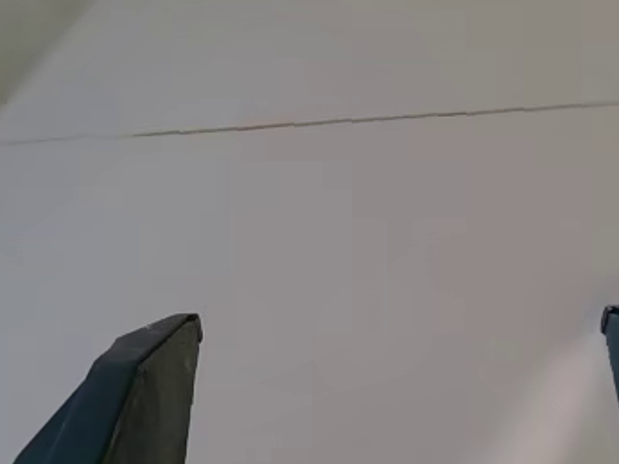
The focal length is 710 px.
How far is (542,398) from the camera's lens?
21.4cm

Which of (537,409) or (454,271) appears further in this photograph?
(454,271)

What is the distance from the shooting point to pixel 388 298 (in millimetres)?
261

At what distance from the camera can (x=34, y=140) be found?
40.7 cm

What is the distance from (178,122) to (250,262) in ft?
0.431

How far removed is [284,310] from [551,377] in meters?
0.099

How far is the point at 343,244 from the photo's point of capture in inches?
11.50

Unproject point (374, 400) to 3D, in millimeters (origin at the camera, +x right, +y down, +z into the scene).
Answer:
(21, 54, 224)

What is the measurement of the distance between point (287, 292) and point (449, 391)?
7.9 cm

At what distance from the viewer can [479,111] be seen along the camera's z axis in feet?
1.171

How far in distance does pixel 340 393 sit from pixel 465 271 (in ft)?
0.241

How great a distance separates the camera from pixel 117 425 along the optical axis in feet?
0.284

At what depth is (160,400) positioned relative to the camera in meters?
0.101

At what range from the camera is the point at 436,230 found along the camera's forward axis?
0.957ft

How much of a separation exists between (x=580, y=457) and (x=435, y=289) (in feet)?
0.283

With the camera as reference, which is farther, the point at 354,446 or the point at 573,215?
the point at 573,215

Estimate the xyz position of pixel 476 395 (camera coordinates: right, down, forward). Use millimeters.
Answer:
(53, 52, 219)

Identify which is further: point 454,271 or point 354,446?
point 454,271

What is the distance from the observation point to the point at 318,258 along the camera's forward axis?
28.7 cm

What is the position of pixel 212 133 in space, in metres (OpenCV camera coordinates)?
(-0.051, -0.051, 0.390)
